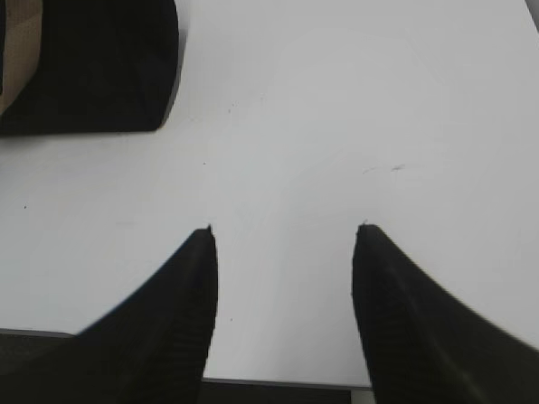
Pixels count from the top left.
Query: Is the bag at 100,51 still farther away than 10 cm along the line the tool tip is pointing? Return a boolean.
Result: true
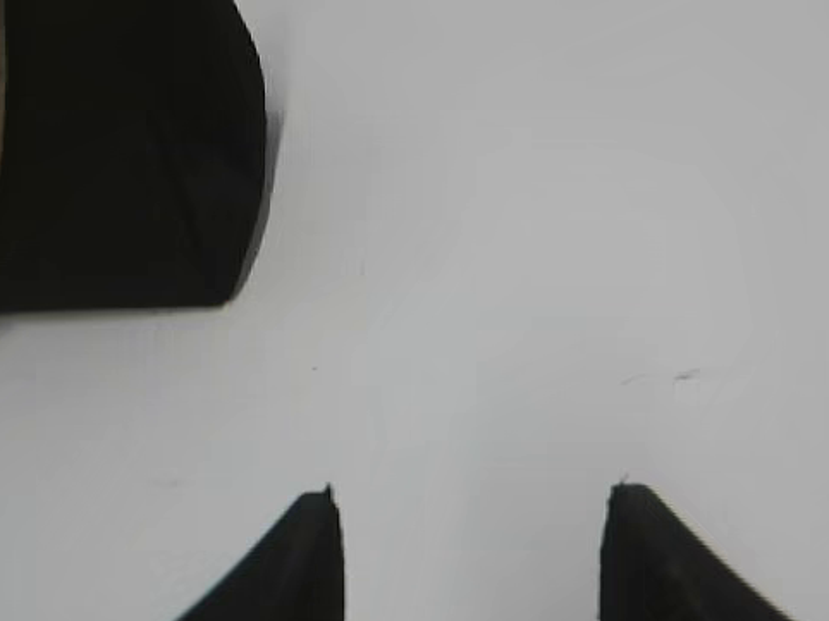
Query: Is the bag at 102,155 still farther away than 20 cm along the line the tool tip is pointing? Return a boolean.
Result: true
